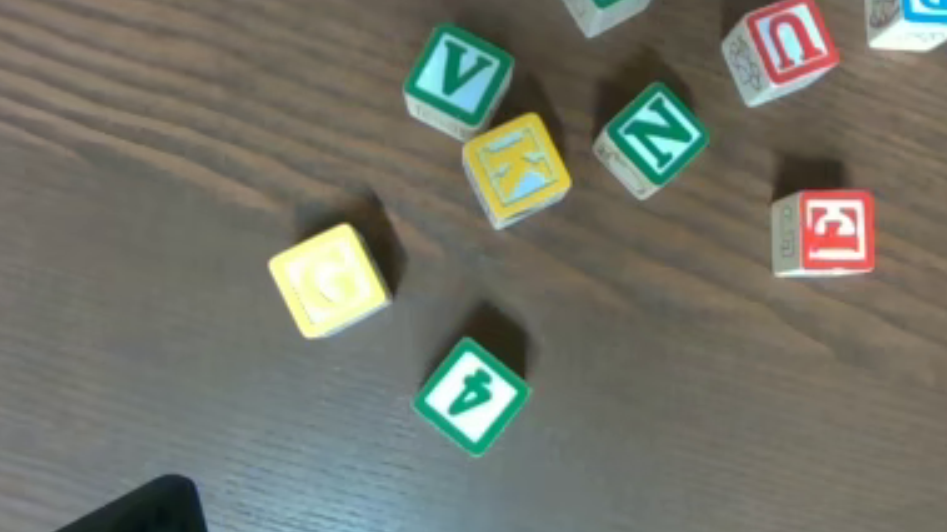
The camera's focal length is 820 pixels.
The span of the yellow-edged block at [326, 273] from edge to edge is 3.1 cm.
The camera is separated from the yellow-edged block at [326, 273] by 27.4 cm.
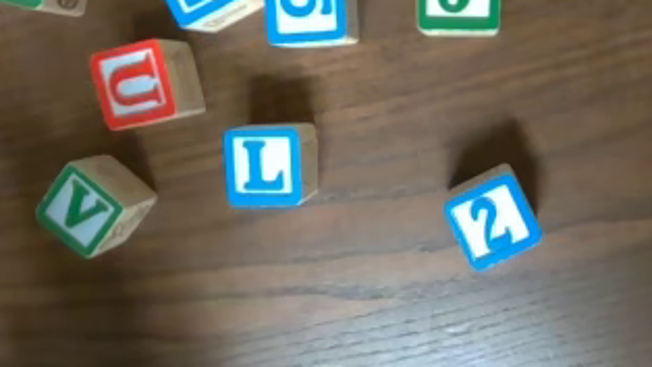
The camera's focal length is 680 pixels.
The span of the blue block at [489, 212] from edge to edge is 3.0 cm.
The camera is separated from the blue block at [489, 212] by 25.8 cm.
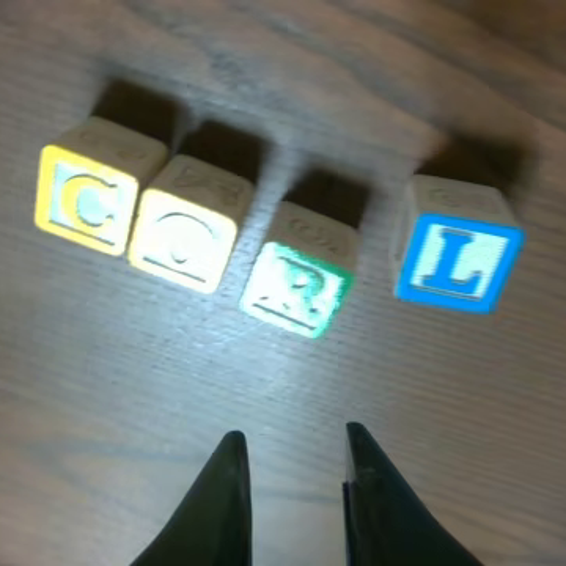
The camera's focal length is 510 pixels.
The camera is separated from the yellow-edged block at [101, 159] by 15.0 cm.
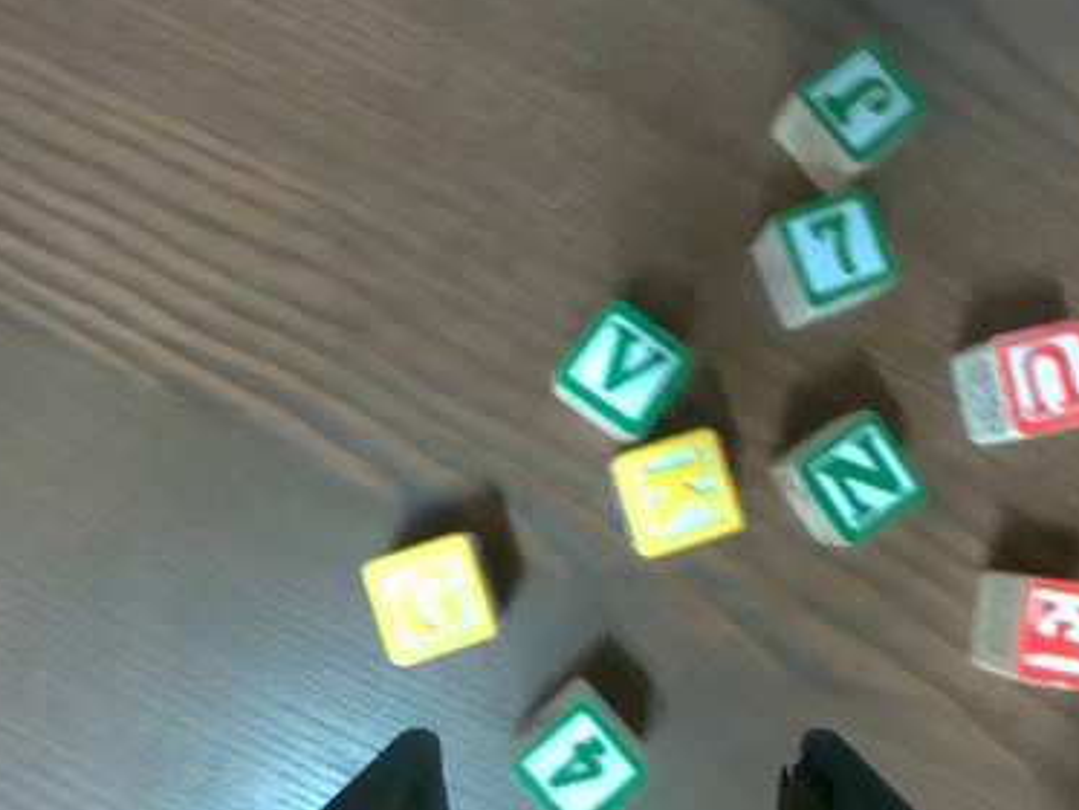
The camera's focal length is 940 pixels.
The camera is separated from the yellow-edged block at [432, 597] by 26.1 cm.
